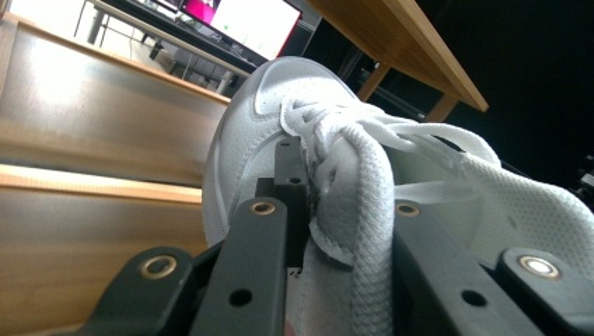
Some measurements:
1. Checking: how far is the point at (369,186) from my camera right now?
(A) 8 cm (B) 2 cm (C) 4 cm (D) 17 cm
A
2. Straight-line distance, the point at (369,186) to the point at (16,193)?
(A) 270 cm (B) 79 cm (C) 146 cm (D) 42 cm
D
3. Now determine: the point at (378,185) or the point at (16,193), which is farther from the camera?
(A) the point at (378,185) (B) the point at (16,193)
B
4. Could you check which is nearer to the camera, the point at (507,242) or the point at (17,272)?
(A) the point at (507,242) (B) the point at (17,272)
A
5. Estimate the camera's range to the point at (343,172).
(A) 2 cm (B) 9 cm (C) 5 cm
B
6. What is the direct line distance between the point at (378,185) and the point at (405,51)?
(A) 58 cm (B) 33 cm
B
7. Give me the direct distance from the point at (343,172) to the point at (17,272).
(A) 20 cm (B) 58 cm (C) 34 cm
C
